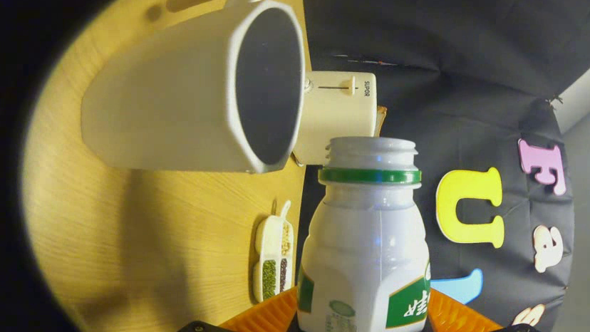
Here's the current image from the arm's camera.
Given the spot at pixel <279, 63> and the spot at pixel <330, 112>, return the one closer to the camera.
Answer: spot at pixel <279, 63>
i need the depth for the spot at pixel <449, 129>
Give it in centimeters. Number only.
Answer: 80.1
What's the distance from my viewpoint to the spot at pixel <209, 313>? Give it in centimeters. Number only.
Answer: 17.9
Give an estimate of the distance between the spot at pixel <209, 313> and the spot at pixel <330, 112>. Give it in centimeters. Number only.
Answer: 38.3
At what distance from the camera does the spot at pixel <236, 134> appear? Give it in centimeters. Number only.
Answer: 6.9
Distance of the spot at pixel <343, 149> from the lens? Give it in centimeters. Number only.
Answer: 8.6
